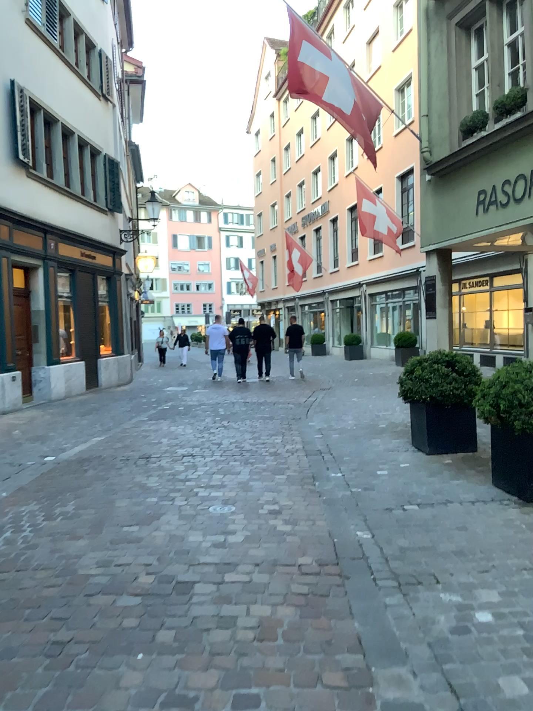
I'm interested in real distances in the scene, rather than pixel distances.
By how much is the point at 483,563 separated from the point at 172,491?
235 cm

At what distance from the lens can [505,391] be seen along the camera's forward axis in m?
4.13

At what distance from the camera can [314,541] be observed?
356 cm

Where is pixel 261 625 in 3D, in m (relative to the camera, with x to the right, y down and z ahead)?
(-0.02, 1.19, 2.55)

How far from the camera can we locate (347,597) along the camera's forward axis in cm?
284

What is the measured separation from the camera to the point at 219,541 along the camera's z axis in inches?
139

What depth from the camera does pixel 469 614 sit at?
104 inches

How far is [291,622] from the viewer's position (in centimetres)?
258

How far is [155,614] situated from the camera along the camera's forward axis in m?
2.63

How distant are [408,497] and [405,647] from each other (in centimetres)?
207

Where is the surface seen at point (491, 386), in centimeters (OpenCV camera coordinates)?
(169, 29, 444)

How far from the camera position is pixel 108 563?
3.21 meters

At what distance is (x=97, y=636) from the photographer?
2.44 meters

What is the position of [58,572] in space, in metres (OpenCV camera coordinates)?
(-1.10, 1.19, 3.13)
